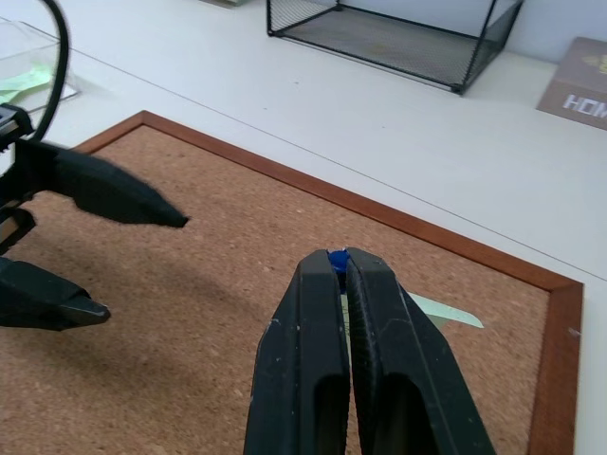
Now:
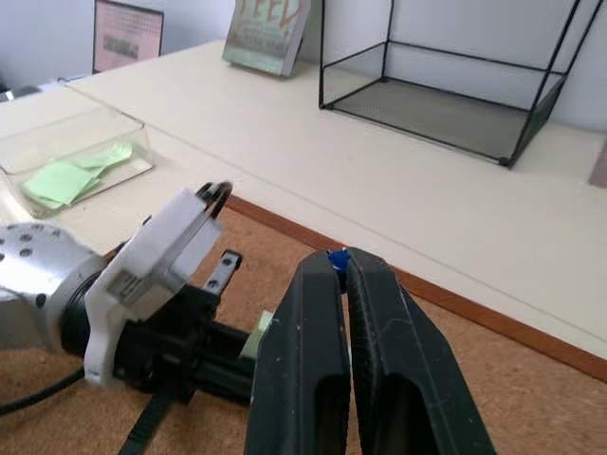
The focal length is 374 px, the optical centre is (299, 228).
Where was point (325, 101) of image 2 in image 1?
[274, 28]
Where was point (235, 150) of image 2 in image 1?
[173, 76]
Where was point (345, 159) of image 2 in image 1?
[293, 85]
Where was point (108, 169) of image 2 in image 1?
[24, 94]
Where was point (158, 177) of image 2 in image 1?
[84, 103]
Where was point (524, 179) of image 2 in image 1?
[476, 104]
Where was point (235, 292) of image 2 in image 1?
hidden
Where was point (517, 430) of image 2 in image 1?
[452, 332]
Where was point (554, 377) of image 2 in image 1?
[491, 283]
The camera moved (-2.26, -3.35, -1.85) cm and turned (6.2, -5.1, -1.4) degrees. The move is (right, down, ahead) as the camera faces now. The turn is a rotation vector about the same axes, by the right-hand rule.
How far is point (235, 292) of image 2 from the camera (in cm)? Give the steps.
Same point in image 1: hidden, so can't triangulate
Estimated depth ≈ 29.1 cm
